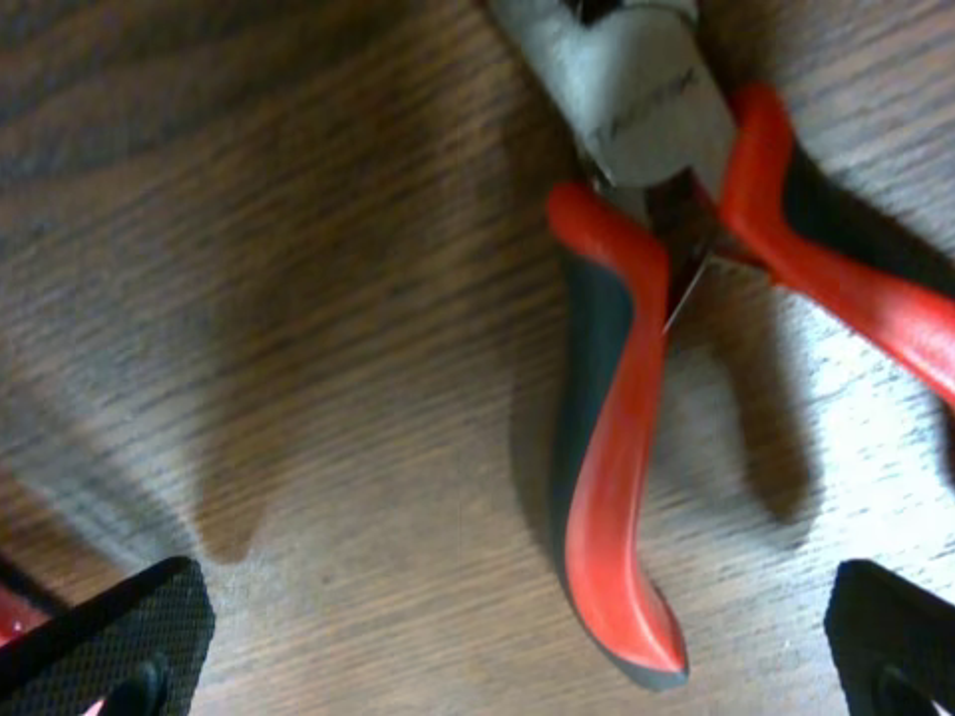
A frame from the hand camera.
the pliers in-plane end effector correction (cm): right by 0.9 / up by 7.1
